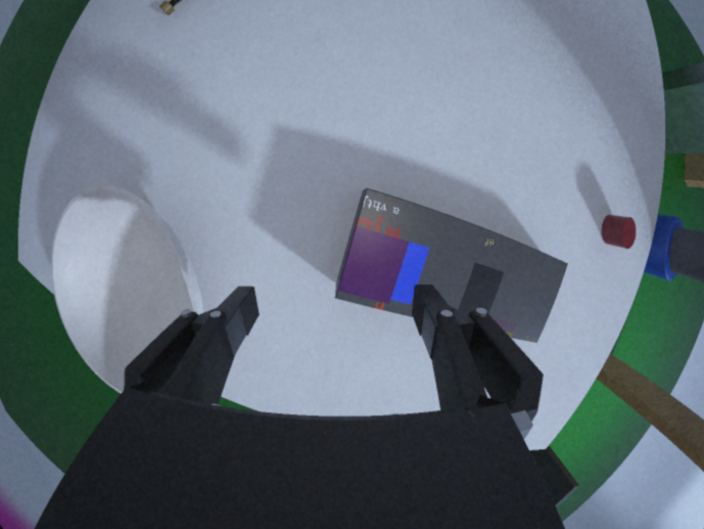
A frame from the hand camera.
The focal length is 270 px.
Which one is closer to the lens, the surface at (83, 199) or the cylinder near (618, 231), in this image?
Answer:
Should be the surface at (83, 199).
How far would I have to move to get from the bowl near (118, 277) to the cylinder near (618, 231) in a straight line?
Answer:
About 17.9 in.
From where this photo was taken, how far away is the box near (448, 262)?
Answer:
It's 6.2 in away.
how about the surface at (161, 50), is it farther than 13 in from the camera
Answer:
no
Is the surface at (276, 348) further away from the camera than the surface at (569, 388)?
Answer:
no
